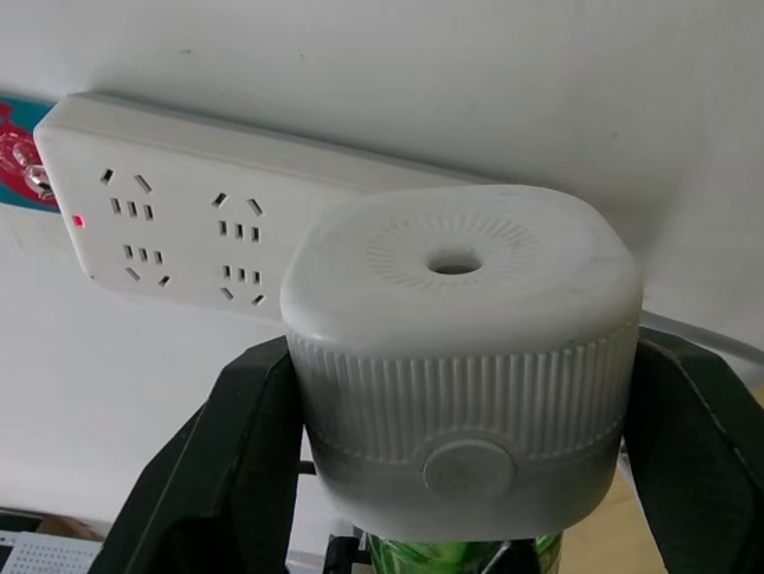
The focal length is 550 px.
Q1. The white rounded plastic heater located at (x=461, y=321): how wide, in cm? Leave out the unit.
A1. 5.0

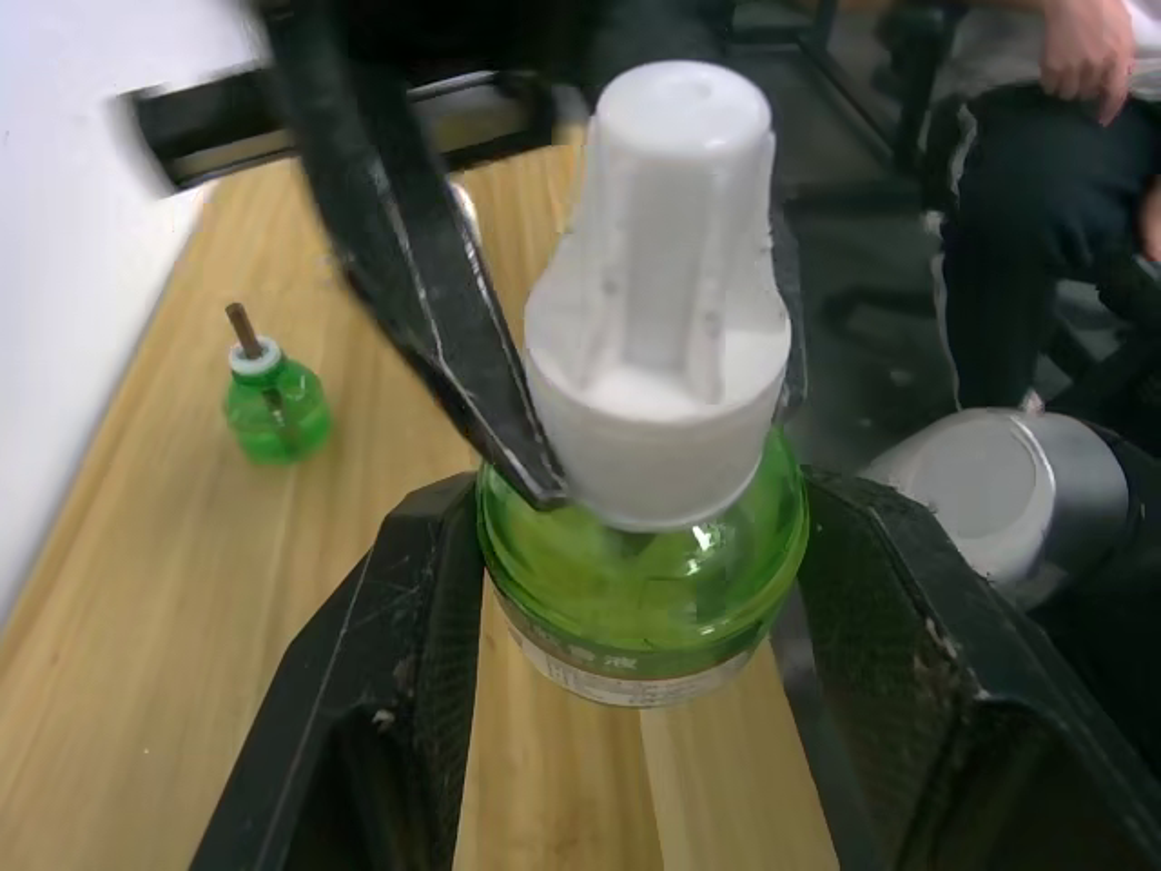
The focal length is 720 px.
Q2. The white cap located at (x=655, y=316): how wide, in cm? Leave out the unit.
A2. 2.1

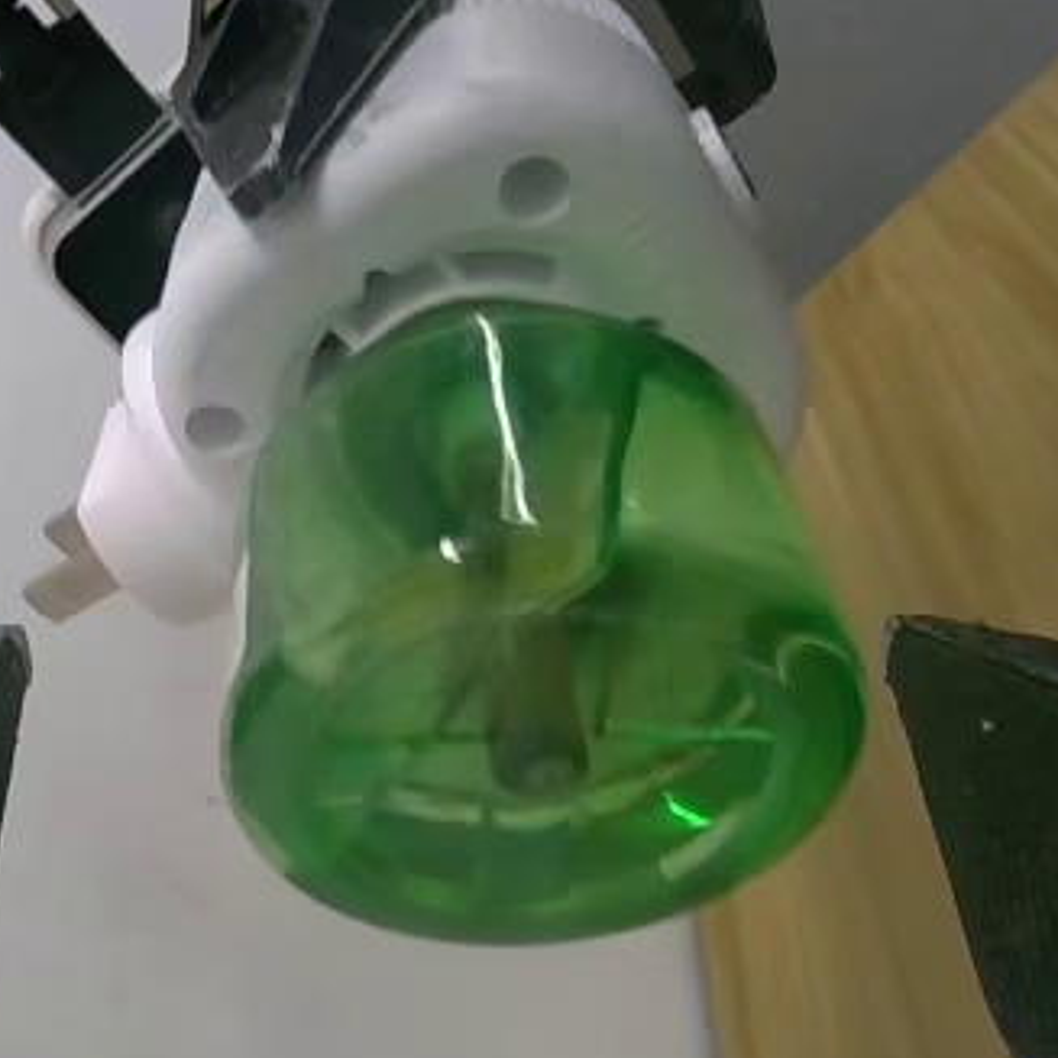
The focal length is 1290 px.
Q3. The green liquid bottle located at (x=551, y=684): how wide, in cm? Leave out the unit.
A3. 4.5

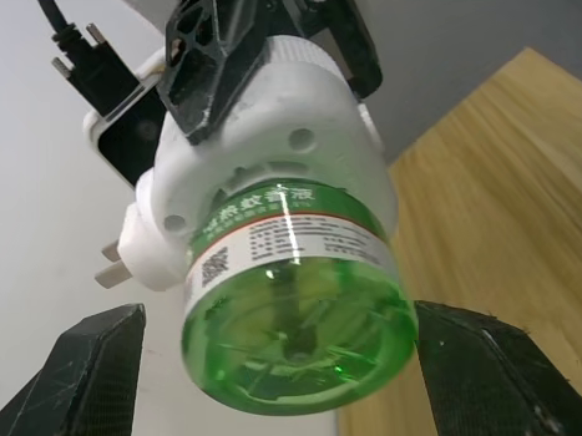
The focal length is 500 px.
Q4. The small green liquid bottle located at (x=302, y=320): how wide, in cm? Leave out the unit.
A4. 3.8

